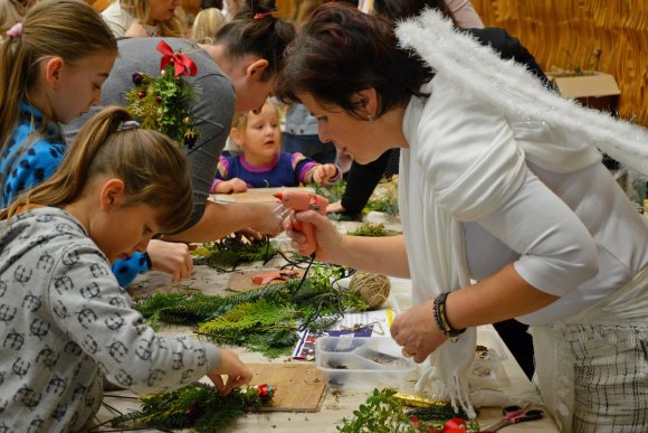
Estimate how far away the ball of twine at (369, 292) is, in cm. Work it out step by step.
Opposite edges: (348, 288), (390, 288)
True size ≈ 11.4 cm
Apparent size = 390 − 348 = 42 px
Focal length ≈ 850 px
Distance = focal length × true size ÷ apparent size = 850 × 11.4 ÷ 42 = 230.7 cm
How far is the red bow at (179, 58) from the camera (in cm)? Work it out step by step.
Opposite edges: (156, 48), (196, 72)
True size ≈ 13.5 cm
Apparent size = √((196 − 156)² + (72 − 48)²) = 47 px
Distance = focal length × true size ÷ apparent size = 850 × 13.5 ÷ 47 = 244.1 cm
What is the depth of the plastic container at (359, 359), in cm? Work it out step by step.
Opposite edges: (314, 361), (415, 365)
True size ≈ 22.5 cm
Apparent size = √((415 − 314)² + (365 − 361)²) = 101 px
Distance = focal length × true size ÷ apparent size = 850 × 22.5 ÷ 101 = 189.4 cm
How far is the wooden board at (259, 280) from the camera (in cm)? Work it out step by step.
Opposite edges: (227, 282), (302, 274)
True size ≈ 23.0 cm
Apparent size = √((302 − 227)² + (282 − 274)²) = 75 px
Distance = focal length × true size ÷ apparent size = 850 × 23.0 ÷ 75 = 260.7 cm
